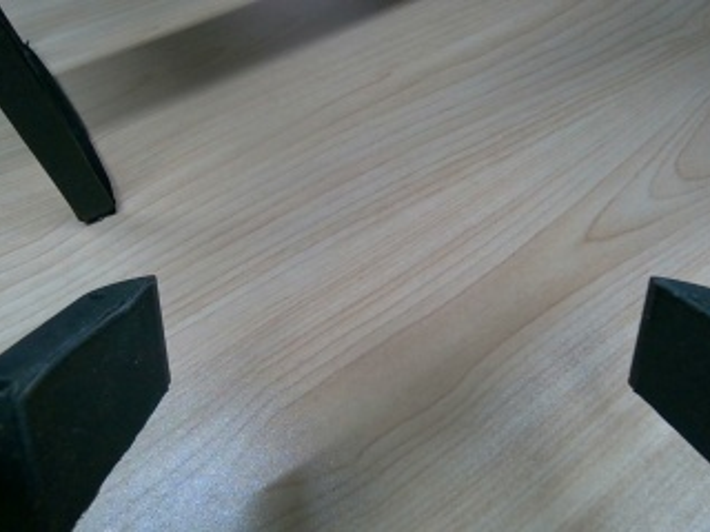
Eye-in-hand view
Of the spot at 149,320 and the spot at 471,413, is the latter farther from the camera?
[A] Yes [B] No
A
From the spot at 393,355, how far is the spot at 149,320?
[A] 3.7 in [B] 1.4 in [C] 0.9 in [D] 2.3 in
D
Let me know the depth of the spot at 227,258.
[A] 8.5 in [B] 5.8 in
B
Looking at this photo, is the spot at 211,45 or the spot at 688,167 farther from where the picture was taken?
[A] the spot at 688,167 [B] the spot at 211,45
B
